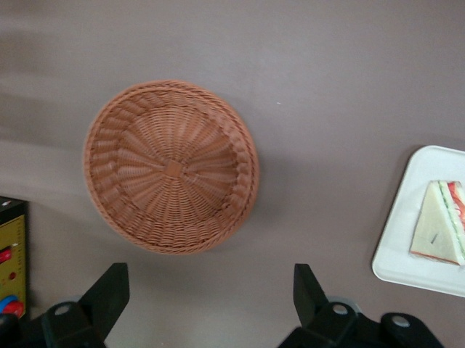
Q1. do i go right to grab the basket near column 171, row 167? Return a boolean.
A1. false

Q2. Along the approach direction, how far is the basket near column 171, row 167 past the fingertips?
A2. ~34.7cm

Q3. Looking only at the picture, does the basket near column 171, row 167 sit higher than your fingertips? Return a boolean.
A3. true

